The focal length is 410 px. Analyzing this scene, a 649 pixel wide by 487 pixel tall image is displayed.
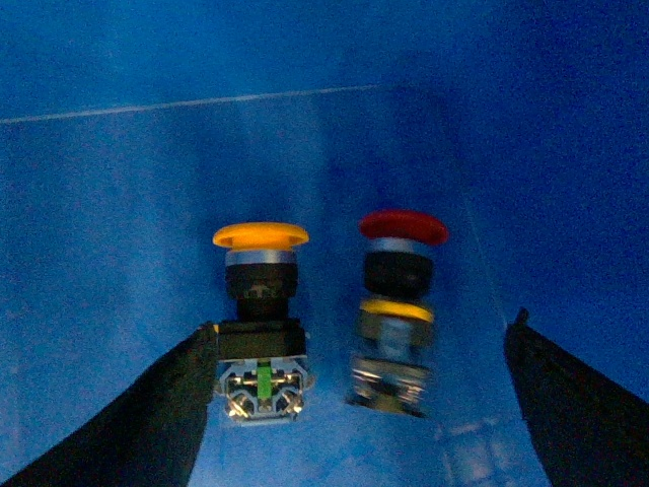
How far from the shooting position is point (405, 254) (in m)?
0.171

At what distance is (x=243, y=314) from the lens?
0.533 ft

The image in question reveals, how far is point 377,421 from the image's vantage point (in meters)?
0.177

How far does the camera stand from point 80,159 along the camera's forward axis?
19.6cm

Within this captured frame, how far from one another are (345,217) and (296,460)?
0.112 metres

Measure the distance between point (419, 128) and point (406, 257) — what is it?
9.0 cm

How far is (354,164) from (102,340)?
0.475ft

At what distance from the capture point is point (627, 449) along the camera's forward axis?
66mm

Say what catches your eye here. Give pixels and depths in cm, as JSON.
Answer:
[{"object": "red button", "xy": [403, 228], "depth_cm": 17.4}, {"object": "yellow button", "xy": [260, 236], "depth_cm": 16.4}]

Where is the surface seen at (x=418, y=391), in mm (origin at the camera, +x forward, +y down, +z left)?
(163, 58, -38)

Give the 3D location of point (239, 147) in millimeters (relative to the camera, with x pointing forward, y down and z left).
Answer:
(207, -52, 44)

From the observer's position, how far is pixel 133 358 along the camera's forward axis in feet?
0.568

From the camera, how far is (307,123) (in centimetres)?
21.6

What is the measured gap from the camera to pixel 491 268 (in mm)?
202

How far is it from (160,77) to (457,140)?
6.03 inches
